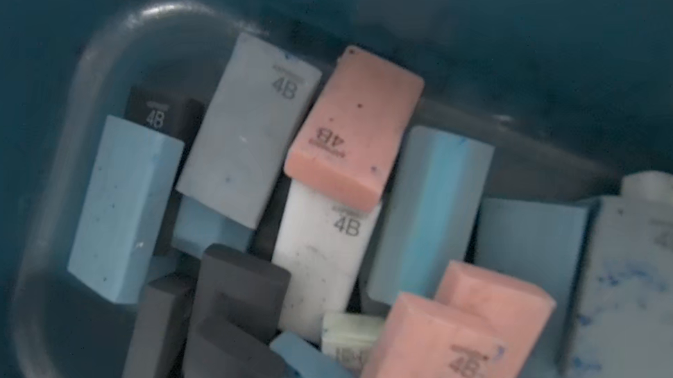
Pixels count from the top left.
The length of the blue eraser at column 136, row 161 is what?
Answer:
Maybe 4.5 centimetres.
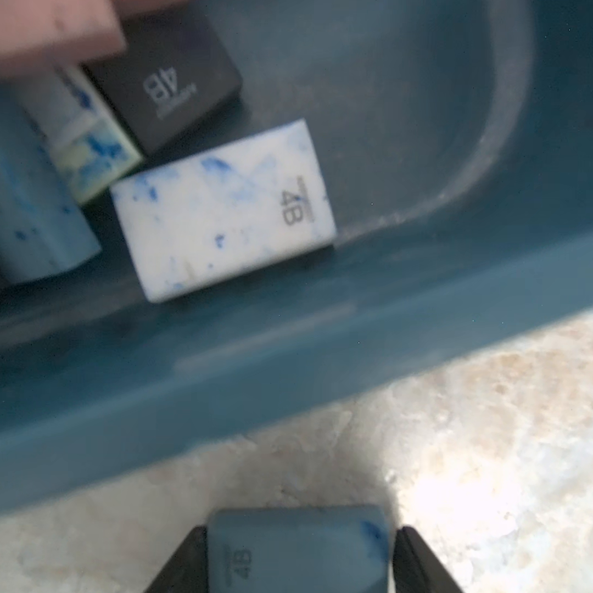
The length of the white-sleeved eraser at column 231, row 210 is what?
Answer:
Maybe 4.3 centimetres.
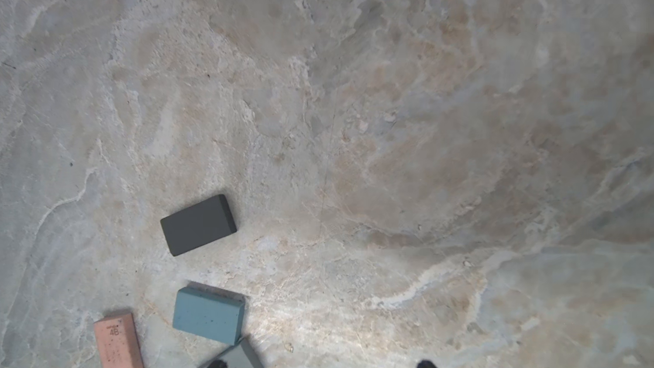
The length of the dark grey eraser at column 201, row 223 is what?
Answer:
Maybe 4.6 centimetres.
